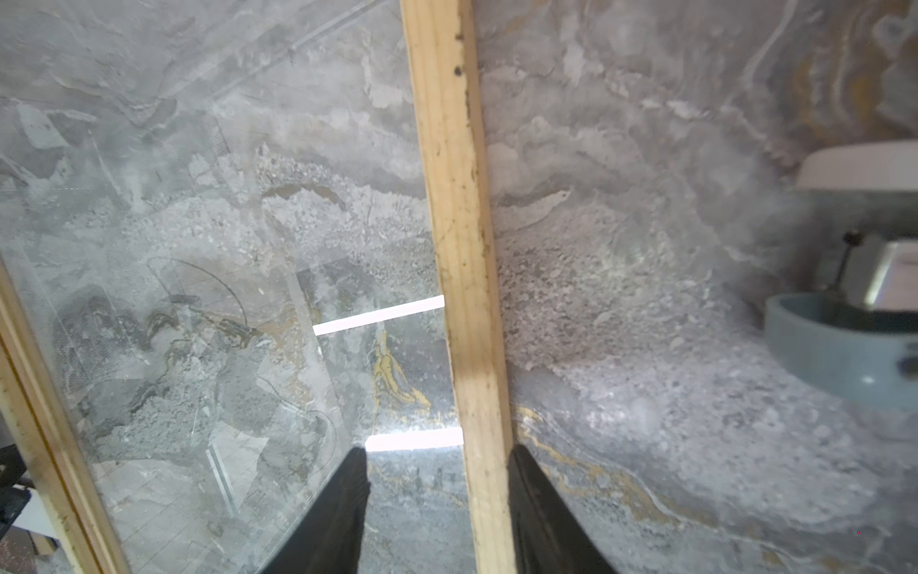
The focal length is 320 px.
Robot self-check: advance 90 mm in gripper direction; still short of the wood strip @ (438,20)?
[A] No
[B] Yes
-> [A] No
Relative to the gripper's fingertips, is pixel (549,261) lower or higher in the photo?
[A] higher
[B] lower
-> [A] higher
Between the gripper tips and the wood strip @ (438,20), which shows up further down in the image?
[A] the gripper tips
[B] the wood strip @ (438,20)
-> [A] the gripper tips
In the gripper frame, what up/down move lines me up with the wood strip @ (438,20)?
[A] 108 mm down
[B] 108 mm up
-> [B] 108 mm up
